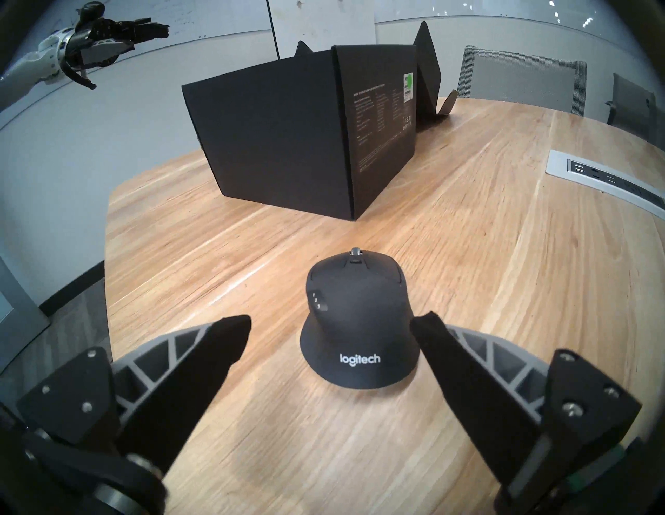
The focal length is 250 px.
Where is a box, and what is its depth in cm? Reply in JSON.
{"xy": [312, 133], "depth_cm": 22.1}
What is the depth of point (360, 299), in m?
0.13
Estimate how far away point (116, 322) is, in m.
0.19
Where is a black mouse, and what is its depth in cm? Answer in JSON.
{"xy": [359, 342], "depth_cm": 12.3}
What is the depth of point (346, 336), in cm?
12.5
